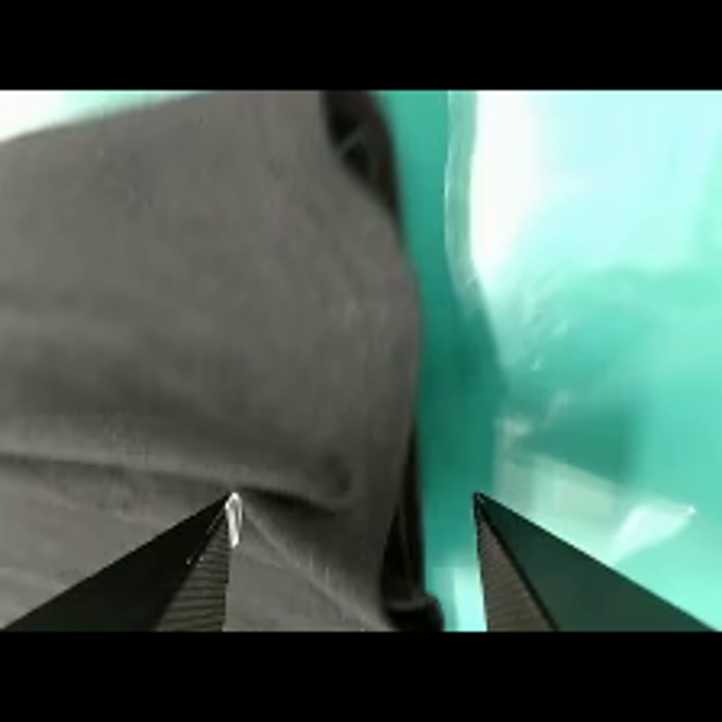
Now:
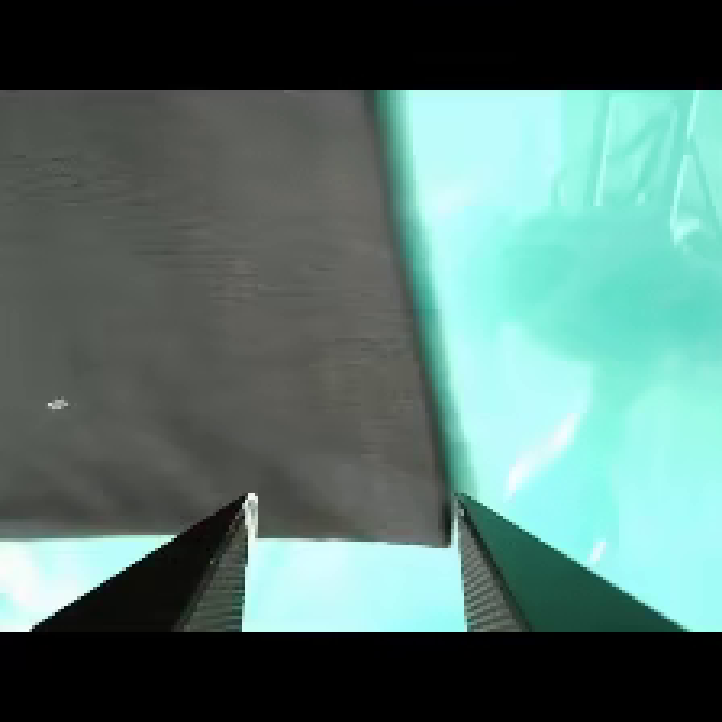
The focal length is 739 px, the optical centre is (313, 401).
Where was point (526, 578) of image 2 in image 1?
on the gripper
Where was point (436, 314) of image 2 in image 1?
out of view
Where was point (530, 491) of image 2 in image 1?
out of view
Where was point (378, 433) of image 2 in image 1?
out of view
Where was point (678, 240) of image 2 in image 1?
out of view
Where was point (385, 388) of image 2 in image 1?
out of view
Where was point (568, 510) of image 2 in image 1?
out of view
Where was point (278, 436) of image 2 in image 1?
out of view
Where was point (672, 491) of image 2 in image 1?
out of view
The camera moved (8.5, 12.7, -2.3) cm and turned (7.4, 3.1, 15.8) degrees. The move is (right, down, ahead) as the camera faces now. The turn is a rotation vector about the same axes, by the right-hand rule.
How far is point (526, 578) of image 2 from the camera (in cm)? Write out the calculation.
In image 1: it moves with the camera, so can't triangulate
Estimated depth ≈ 12.6 cm
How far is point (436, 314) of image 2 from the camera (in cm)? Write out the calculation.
In image 1: out of view, so can't triangulate
Estimated depth ≈ 21.0 cm
